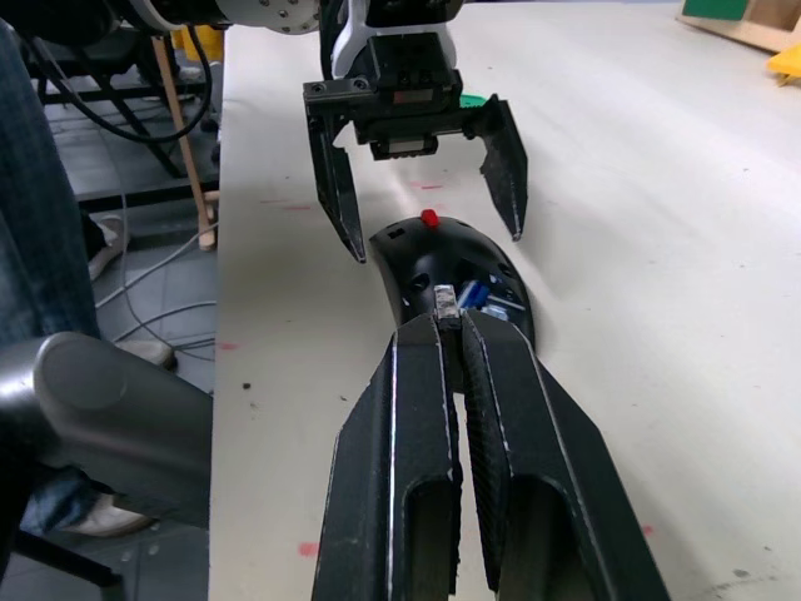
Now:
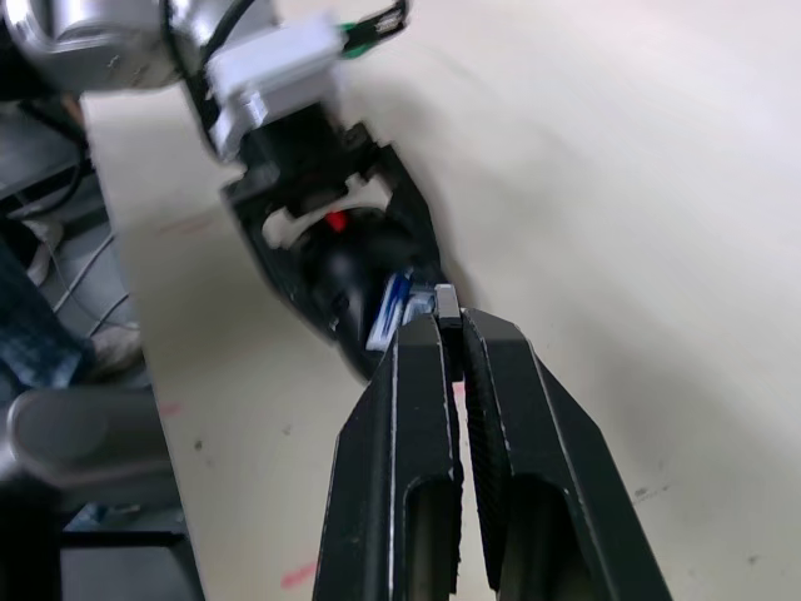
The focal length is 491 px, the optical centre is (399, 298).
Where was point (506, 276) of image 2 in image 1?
[598, 320]
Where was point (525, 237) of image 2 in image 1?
[621, 292]
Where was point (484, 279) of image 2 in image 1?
[575, 318]
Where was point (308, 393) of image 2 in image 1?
[373, 370]
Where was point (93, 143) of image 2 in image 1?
[222, 127]
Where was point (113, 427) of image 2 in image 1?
[129, 396]
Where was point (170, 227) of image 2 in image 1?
[274, 202]
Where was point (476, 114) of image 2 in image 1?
[583, 187]
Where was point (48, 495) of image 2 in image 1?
[43, 438]
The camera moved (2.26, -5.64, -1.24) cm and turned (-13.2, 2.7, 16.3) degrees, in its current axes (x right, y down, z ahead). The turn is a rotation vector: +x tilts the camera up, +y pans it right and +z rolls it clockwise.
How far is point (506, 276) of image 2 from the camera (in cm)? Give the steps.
Same point in image 1: (598, 320)
Lens distortion: small
Without the rotation = (598, 320) rotated by (13.2, -2.7, -16.3) degrees = (559, 153)
Disparity in y = 153 - 276 = -123 px
Pixels from centre = 153 - 298 = -145 px
Depth = (focal length × move down - pixels from centre × move ahead) / disparity = (491 × (-5.64) - (-145) × (-1.24)) / (-123) = (-2769.24 - 179.8) / (-123) = -2949.04 / (-123) = 24.0 cm
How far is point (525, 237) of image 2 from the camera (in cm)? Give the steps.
Same point in image 1: (621, 292)
Lens distortion: small
Without the rotation = (621, 292) rotated by (13.2, -2.7, -16.3) degrees = (576, 118)
Disparity in y = 118 - 237 = -119 px
Pixels from centre = 118 - 298 = -180 px
Depth = (focal length × move down - pixels from centre × move ahead) / disparity = (491 × (-5.64) - (-180) × (-1.24)) / (-119) = (-2769.24 - 223.2) / (-119) = -2992.44 / (-119) = 25.1 cm
